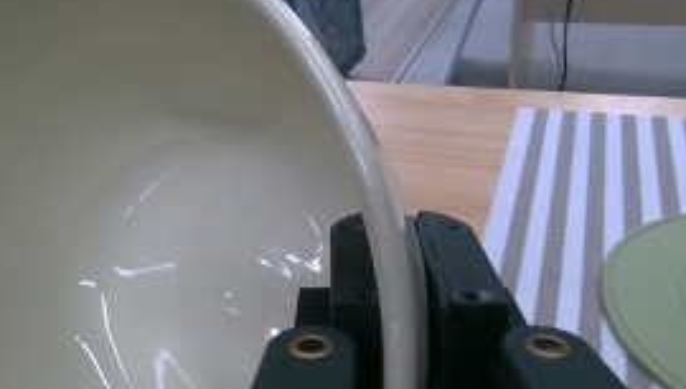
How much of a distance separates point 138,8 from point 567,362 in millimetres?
119

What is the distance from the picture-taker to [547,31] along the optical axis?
5.265 ft

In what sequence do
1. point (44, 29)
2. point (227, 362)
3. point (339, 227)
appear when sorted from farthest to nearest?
point (227, 362)
point (44, 29)
point (339, 227)

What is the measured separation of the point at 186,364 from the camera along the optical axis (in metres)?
0.170

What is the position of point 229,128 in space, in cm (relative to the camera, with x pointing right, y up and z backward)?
(-3.3, 1.9, -16.6)

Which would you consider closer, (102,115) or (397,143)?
(102,115)

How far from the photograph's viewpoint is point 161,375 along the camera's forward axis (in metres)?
0.172

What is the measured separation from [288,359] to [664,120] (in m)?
0.463

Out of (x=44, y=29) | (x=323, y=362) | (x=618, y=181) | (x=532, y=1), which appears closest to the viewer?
(x=323, y=362)

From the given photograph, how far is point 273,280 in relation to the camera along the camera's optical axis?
16.6cm

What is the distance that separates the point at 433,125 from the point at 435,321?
0.408 m

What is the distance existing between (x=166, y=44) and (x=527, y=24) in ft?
5.214

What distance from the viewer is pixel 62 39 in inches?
5.83

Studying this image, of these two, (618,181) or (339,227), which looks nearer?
(339,227)

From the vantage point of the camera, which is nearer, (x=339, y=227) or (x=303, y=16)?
(x=339, y=227)

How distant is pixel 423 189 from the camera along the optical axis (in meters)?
0.399

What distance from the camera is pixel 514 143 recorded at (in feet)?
1.429

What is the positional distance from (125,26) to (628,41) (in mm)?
2414

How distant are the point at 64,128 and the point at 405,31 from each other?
8.146ft

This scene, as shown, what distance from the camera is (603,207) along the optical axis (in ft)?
1.180

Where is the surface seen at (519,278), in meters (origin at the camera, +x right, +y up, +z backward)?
(0.102, -0.049, -0.315)

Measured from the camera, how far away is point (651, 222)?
1.103ft

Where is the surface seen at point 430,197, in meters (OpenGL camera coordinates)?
(0.062, -0.002, -0.390)
